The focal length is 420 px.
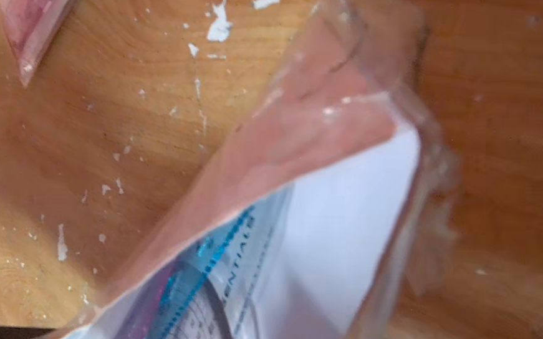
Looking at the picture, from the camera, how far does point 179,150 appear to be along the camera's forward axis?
0.170 meters

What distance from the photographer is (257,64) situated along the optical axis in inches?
6.01

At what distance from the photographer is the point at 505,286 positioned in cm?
11.6

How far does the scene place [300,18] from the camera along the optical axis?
0.145m

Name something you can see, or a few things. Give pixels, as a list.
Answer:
- transparent blue-edged ruler (171,315)

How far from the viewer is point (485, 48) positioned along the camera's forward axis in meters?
0.120

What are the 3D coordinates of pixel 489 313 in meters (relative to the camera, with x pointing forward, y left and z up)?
(0.117, -0.051, -0.033)

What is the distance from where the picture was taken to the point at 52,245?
0.712 feet

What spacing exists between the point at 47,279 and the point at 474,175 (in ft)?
0.690

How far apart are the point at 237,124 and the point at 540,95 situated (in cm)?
8.4

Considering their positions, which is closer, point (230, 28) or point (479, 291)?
point (479, 291)

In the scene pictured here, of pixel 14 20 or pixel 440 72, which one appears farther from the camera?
pixel 14 20

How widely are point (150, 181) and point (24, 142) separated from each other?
11.8 cm

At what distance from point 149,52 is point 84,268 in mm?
107

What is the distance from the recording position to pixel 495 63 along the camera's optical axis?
4.67 inches

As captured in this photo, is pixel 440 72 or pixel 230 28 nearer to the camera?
pixel 440 72

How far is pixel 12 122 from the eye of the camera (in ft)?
0.802

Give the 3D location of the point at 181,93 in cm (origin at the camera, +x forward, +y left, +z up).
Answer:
(17.0, 3.8, 2.9)
